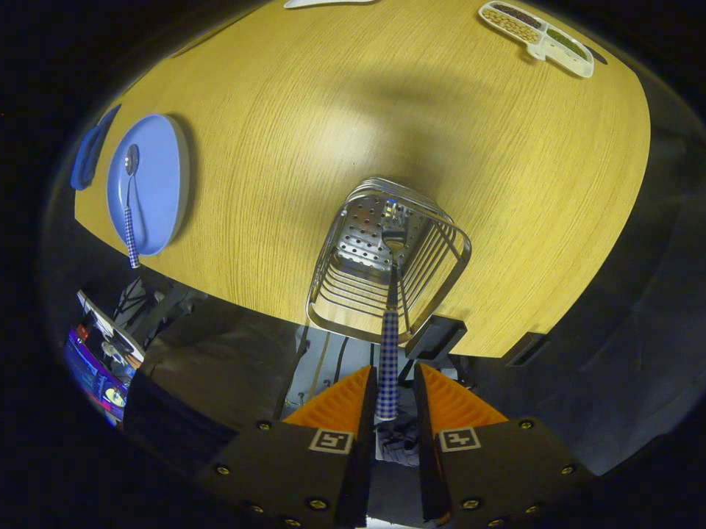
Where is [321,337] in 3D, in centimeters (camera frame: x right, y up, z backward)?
(-20.5, -49.7, -138.5)

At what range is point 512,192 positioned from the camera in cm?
19.7

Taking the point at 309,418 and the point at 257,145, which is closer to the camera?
the point at 309,418

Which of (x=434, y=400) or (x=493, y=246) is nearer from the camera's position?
(x=434, y=400)

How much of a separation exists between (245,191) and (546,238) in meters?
0.343

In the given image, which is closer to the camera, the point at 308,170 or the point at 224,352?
the point at 308,170

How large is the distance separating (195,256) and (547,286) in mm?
478

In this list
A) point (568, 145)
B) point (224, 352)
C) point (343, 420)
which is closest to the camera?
point (343, 420)

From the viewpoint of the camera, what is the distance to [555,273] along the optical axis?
23.7 centimetres

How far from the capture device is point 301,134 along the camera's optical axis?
0.191 meters

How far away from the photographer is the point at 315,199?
225mm

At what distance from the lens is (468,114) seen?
0.163 metres

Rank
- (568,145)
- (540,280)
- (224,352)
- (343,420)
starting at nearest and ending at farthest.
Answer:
(343,420), (568,145), (540,280), (224,352)

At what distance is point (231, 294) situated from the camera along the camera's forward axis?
0.974ft

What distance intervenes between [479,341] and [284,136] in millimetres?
399

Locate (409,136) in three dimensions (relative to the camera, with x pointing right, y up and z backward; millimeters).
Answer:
(45, 133, -184)

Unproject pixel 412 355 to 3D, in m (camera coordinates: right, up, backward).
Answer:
(0.082, -0.151, -0.317)

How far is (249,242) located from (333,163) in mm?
133

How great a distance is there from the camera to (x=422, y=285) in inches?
10.29

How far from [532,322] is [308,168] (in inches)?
15.14

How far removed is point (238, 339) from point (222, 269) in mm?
220

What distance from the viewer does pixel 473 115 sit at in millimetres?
162

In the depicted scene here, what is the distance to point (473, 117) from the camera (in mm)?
163
